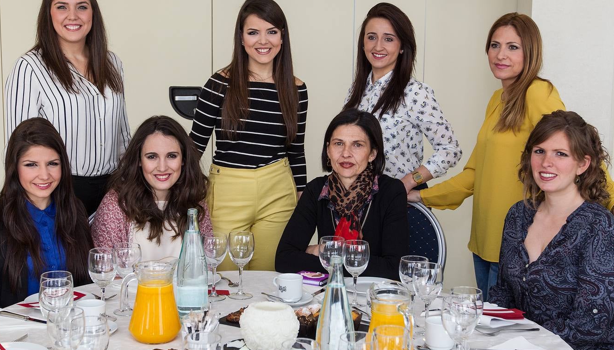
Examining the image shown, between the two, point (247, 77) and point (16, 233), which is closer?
point (16, 233)

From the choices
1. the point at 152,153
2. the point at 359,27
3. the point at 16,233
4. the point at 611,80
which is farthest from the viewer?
the point at 359,27

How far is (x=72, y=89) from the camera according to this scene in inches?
90.8

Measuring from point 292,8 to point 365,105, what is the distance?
155 cm

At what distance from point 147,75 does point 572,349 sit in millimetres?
3155

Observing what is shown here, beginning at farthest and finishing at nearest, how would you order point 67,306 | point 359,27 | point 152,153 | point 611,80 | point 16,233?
point 359,27, point 611,80, point 152,153, point 16,233, point 67,306

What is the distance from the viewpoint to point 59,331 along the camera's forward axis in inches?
42.7

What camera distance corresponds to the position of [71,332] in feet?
3.54

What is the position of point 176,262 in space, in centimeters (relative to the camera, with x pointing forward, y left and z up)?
(164, 34, -23)

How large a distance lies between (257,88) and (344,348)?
1631mm

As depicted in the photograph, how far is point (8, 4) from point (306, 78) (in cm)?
182

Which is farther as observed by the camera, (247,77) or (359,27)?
(359,27)

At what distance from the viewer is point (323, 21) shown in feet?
13.2

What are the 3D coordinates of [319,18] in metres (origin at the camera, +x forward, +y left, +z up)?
(4.01, -0.08, 1.00)

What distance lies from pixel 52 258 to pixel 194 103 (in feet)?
5.89

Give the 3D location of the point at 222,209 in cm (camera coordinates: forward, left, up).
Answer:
(254, 34, -14)

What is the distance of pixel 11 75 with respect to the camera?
2259mm

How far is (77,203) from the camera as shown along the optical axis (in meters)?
2.09

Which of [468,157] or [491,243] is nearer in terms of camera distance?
[491,243]

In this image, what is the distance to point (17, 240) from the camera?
6.27 feet

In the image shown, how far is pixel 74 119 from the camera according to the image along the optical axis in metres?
2.32

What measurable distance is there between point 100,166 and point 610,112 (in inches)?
103

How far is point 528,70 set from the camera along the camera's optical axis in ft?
7.75
